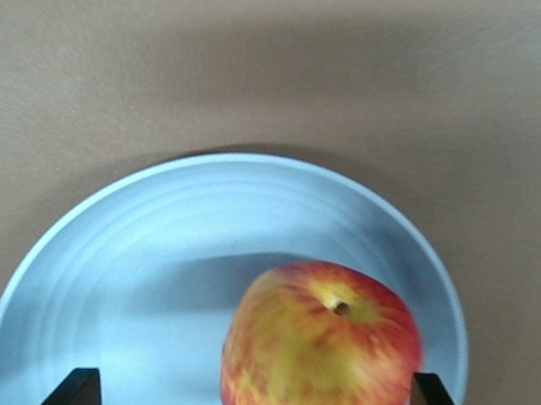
Operator: The plate near (96, 282): how much farther than the apple near (319, 357) (millimetres)? Roughly is fine. Number only.
Robot: 53
Operator: Compute the depth of the spot at pixel (198, 58) in camera coordinates. Give it in millimetres. Roughly is fine. Number only.
Robot: 207
Operator: How far off is the spot at pixel (244, 146) from whoever took this picture (millimetres)? Roughly is fine. Number only.
Robot: 216
Operator: How far off is the spot at pixel (467, 309) from whoever took this picture (millimetres)? Roughly is fine. Number only.
Robot: 242
Operator: Report the point-to-point distance between the apple near (319, 357) and the plate near (96, 282). Give it in millimetres. Roughly is fine. Number only.
Robot: 102
